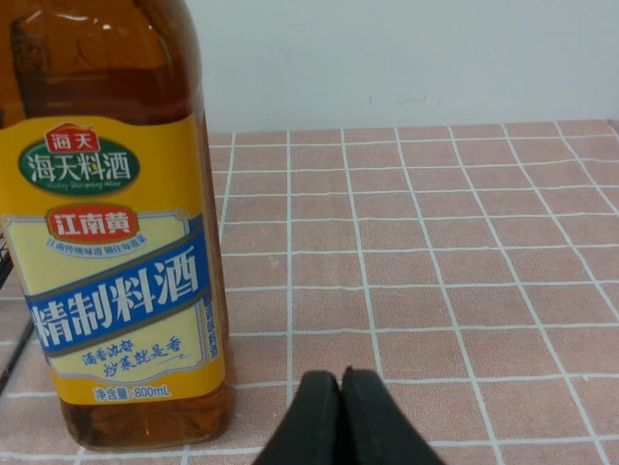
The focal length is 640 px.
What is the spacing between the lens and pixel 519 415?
1.060 ft

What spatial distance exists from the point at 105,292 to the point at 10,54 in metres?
0.092

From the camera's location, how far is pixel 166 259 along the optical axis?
0.800 ft

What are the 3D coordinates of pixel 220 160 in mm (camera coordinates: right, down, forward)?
(-77, -62, 555)

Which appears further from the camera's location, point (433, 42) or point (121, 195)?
point (433, 42)

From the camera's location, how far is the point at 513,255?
17.14 inches

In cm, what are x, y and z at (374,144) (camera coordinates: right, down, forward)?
(5.8, -7.9, 57.7)

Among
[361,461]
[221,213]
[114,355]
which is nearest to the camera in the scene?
[361,461]

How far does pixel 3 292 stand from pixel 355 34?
34.5 centimetres

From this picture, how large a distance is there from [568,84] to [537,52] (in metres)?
0.047

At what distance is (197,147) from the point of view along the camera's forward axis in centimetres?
23.2

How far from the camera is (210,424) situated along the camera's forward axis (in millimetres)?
302

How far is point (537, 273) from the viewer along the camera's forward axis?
418 mm

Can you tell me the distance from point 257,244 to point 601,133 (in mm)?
343

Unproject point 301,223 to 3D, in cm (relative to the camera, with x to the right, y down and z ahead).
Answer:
(-0.6, -0.7, 47.4)

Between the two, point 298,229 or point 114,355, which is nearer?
point 114,355

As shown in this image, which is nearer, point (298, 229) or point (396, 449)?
point (396, 449)

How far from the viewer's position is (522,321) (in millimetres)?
382

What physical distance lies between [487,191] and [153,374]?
325 mm

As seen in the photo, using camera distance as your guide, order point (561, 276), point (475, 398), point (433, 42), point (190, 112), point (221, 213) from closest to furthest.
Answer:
point (190, 112)
point (475, 398)
point (561, 276)
point (221, 213)
point (433, 42)

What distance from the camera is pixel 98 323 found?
0.254 m

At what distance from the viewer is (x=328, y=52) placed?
1.852 feet
